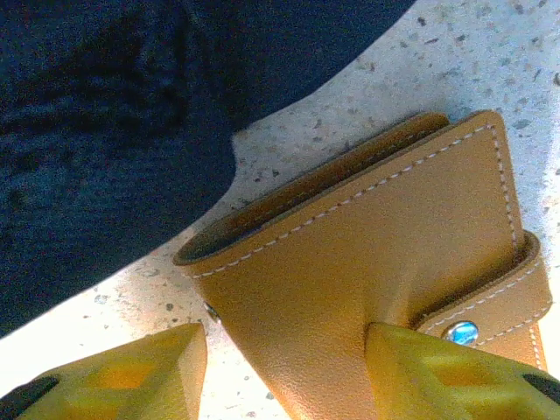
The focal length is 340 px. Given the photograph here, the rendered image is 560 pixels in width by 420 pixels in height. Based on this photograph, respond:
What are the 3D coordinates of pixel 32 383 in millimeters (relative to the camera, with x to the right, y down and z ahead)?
(-46, 31, 63)

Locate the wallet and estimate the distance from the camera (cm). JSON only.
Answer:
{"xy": [375, 245], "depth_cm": 8.2}

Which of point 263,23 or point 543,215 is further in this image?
point 543,215

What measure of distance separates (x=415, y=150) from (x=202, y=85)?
0.155 feet

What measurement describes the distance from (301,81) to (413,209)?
3.9cm

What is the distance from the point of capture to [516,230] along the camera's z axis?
0.282 ft

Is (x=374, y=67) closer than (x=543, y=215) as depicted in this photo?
Yes

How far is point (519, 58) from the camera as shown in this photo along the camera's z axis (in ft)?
0.268

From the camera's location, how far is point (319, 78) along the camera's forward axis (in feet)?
0.247

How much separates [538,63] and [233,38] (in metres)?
0.074

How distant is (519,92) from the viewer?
85mm

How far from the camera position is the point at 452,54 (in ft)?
0.260

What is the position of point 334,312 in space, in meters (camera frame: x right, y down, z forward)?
(0.013, 0.025, 0.086)

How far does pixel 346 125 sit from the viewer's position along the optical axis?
0.270 ft

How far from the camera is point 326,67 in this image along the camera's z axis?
0.244 feet

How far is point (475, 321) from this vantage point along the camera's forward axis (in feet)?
0.300

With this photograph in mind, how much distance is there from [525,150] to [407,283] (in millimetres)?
48
